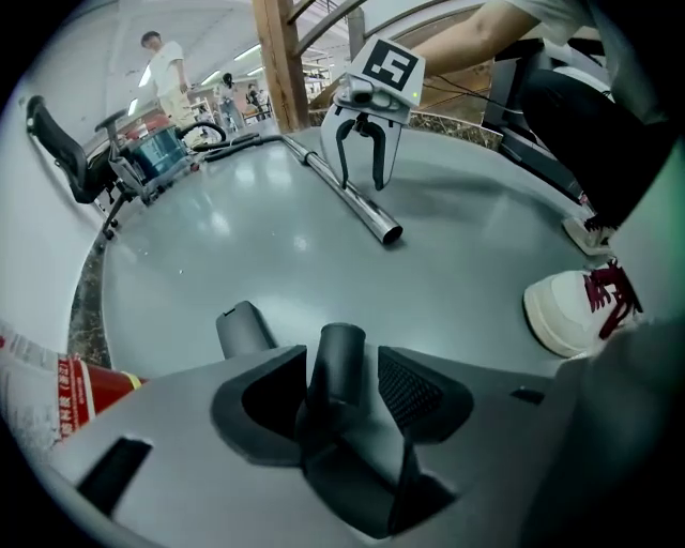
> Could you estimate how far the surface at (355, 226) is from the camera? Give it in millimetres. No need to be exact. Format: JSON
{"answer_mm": 240}
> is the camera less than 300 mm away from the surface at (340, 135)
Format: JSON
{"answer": true}
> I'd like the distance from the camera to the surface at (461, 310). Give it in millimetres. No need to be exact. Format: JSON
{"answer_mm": 154}
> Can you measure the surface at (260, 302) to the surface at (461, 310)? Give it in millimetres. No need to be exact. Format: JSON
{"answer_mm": 232}
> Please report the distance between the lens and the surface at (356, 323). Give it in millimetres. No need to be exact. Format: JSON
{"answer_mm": 157}
